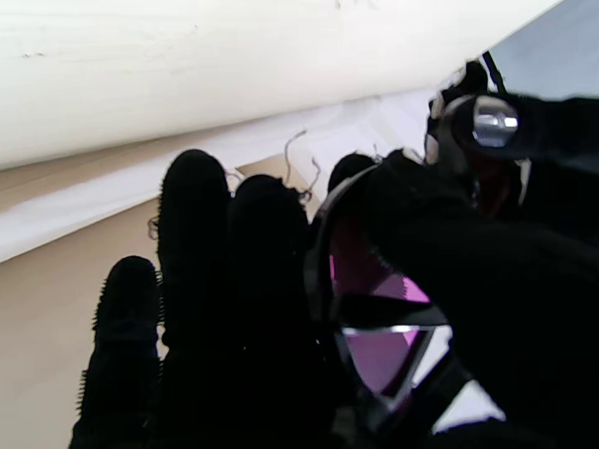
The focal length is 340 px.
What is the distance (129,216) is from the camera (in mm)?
391

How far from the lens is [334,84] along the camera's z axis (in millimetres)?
550

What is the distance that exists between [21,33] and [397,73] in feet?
1.896

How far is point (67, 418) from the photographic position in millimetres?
302

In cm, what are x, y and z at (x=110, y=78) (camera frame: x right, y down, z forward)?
(-15.8, -12.2, 28.6)

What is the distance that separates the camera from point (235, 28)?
0.297 m

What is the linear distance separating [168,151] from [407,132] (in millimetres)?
495

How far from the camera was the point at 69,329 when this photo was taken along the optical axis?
1.066 feet

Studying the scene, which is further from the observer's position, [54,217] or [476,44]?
[476,44]

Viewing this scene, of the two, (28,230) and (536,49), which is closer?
(28,230)

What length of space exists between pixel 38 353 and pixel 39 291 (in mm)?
57

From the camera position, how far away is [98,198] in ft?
1.225

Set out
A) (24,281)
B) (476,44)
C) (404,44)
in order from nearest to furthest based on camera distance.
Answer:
(24,281), (404,44), (476,44)

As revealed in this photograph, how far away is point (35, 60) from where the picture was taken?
9.10 inches

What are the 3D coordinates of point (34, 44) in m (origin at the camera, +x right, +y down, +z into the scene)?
(-0.171, -0.116, 0.219)

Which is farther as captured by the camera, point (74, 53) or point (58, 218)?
point (58, 218)

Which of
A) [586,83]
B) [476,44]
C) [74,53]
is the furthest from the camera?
[586,83]

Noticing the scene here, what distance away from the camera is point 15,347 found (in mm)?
302

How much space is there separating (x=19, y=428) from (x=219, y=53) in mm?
372

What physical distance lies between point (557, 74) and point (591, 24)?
0.432 ft

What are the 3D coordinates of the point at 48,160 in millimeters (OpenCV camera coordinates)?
(-267, -68, 365)

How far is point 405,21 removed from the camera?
43.1cm

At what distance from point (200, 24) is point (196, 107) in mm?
142
